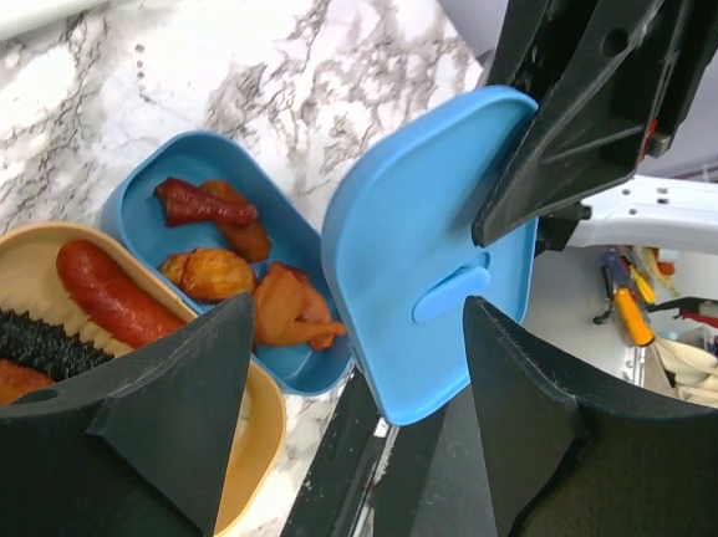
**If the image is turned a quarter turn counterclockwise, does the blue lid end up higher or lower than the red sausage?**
Higher.

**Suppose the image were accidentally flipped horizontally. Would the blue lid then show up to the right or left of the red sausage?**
Left.

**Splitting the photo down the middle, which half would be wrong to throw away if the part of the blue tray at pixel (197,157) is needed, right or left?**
Left.

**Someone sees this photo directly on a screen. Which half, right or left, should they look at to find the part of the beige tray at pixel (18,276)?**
Left.

